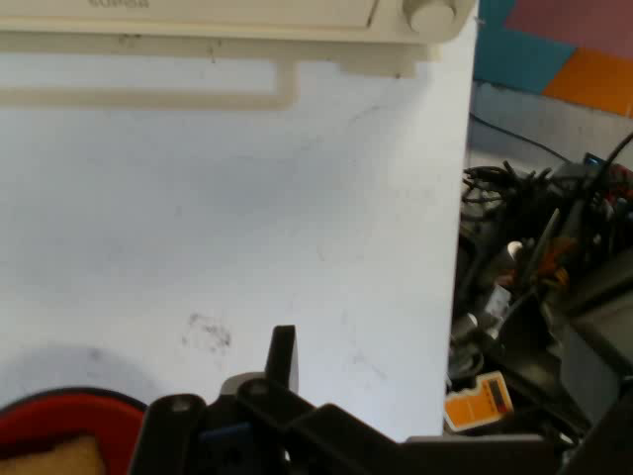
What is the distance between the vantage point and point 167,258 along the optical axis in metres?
0.490

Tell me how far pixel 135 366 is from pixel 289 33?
11.61 inches

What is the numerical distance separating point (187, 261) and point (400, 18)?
0.259m

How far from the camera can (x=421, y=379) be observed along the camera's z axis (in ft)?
1.736

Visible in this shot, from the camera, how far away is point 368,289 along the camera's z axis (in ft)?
1.705

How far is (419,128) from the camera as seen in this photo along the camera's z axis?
53.4 cm

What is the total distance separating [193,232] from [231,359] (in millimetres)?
110

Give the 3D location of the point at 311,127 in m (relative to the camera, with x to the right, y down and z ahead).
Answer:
(-0.005, -0.095, 0.515)

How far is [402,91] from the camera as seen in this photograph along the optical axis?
0.532 meters

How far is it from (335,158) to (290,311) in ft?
0.450

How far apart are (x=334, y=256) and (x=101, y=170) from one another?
0.669ft

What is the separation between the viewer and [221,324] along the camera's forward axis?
49.5cm

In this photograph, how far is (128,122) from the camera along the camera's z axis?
490mm

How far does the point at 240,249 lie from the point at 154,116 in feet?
0.428

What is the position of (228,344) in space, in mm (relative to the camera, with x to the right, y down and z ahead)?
(-73, 90, 496)

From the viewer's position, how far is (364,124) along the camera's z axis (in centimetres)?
52.4

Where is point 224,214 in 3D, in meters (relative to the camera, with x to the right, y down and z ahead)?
(-0.078, -0.019, 0.499)

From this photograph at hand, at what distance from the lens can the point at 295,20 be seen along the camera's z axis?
1.545ft
